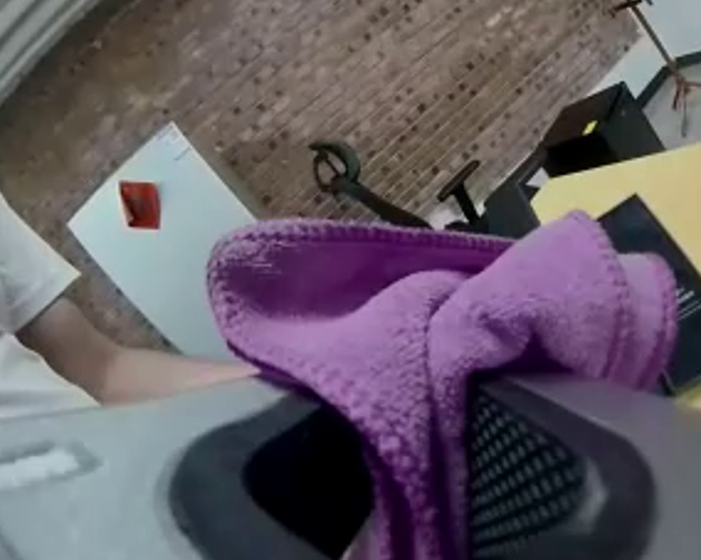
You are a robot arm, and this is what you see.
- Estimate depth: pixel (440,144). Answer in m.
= 1.770
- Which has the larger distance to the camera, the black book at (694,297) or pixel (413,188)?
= pixel (413,188)
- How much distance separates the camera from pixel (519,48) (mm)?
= 1635
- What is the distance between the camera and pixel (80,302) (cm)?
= 183.2
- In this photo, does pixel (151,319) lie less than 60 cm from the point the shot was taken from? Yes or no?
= No
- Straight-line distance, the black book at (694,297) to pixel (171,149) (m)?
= 1.313
